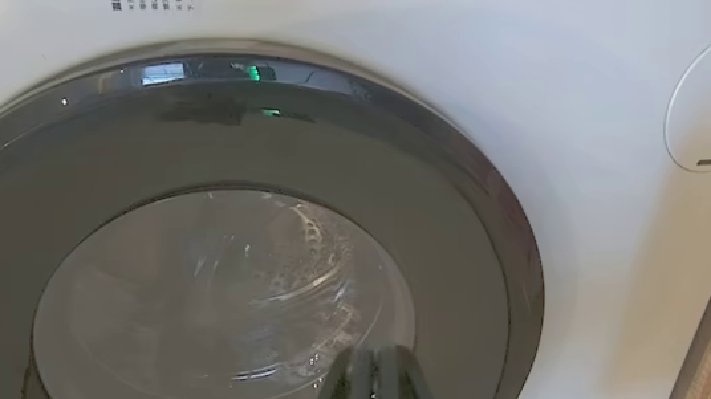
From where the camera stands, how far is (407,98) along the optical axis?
1.370 feet

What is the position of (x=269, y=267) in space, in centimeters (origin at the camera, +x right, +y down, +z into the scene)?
(-7.0, 5.5, 53.1)

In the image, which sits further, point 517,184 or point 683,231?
point 683,231

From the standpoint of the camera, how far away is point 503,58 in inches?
18.10

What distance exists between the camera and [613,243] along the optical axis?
0.543 meters

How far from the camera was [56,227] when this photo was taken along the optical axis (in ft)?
1.455

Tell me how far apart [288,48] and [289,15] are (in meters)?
0.020

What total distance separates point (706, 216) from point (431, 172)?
0.271 meters

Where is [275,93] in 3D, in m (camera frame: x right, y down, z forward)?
(-0.048, -0.063, 0.400)

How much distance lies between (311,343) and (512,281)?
18.9cm

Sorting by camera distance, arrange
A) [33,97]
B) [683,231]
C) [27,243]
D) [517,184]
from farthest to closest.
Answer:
[683,231]
[517,184]
[27,243]
[33,97]

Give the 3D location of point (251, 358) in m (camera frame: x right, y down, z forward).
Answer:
(-0.093, 0.142, 0.574)

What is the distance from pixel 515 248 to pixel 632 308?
0.177 m

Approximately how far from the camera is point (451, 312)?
0.516 m

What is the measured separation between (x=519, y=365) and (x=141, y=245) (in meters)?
0.318

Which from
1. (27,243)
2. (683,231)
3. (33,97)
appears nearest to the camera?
(33,97)

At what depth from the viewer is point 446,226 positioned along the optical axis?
47.3 centimetres

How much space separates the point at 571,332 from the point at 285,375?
0.261 m

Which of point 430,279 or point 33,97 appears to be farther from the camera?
point 430,279

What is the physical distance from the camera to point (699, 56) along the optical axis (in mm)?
485

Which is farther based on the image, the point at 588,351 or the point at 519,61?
the point at 588,351

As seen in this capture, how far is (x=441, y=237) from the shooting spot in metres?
0.479

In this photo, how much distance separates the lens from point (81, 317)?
51.6 centimetres
